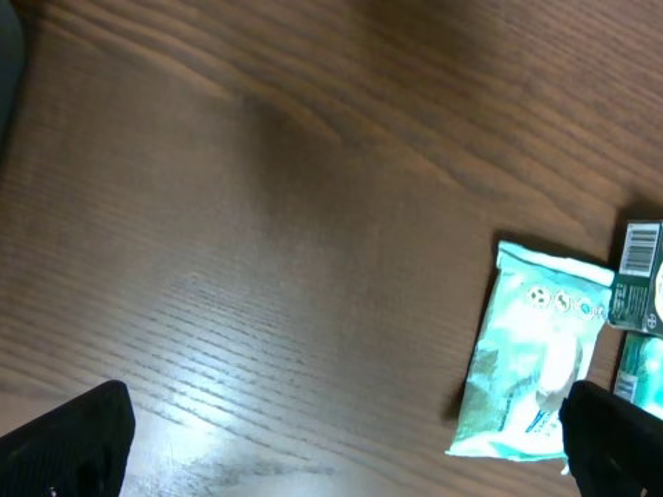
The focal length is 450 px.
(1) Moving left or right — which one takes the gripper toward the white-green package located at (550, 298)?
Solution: Right
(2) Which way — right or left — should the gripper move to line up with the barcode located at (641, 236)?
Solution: Right
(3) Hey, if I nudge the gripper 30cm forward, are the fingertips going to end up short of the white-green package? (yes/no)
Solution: No
